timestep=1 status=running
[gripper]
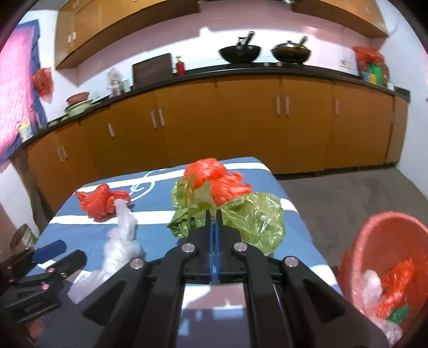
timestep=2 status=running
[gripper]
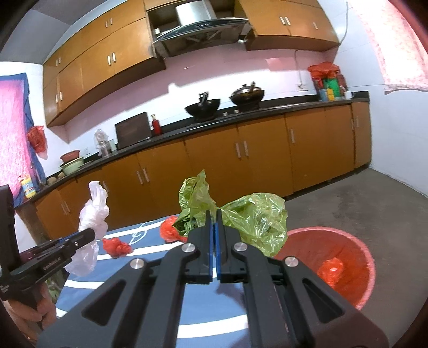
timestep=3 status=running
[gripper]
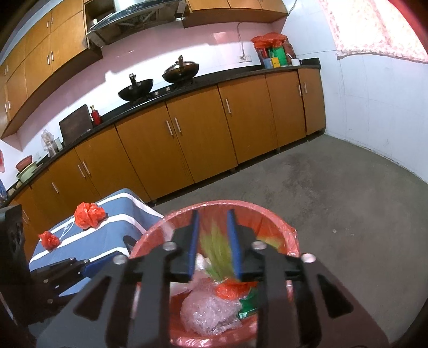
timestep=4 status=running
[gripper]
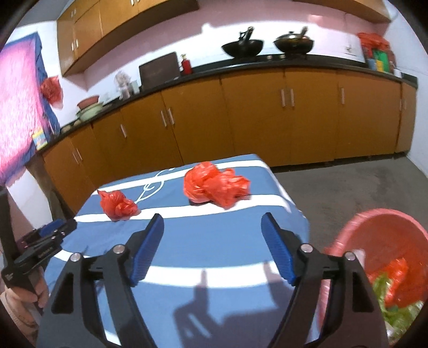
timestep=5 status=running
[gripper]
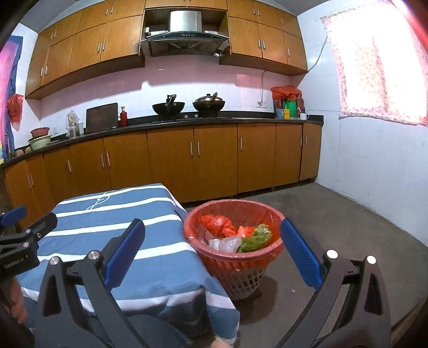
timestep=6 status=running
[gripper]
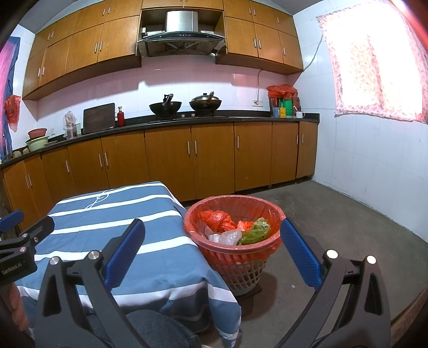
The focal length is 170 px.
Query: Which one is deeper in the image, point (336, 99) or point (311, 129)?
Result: Point (311, 129).
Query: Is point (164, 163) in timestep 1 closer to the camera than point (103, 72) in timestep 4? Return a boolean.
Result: True
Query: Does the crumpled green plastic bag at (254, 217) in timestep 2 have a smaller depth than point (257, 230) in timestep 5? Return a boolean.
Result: True
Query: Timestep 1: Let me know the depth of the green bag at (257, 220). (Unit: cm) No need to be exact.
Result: ~13 cm.
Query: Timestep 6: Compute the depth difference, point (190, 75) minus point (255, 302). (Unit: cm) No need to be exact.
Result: ~108 cm.
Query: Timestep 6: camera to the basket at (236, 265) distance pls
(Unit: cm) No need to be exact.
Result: ~34 cm.
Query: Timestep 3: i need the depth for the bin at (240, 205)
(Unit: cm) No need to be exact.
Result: ~31 cm.
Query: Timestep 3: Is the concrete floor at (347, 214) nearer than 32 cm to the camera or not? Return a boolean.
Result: False
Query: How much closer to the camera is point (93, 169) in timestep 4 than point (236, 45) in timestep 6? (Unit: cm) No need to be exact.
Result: 20 cm.
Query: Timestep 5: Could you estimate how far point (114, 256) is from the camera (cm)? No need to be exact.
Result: ~7 cm.
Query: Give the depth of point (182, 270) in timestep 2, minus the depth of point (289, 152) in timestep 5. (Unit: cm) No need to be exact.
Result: -151 cm.
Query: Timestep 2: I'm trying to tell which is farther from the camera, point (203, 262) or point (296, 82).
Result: Point (296, 82).
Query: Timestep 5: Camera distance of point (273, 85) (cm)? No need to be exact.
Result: ~189 cm.
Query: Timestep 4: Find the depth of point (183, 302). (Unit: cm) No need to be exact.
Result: ~15 cm.
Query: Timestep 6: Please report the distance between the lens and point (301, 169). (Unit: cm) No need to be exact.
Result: ~174 cm.
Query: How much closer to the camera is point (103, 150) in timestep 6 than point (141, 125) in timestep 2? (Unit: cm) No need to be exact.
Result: 44 cm.
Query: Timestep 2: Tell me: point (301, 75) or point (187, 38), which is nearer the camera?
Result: Point (187, 38).
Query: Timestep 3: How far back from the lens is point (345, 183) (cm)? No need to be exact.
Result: ~83 cm.
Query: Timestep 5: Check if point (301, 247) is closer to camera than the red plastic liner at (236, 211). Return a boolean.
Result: True
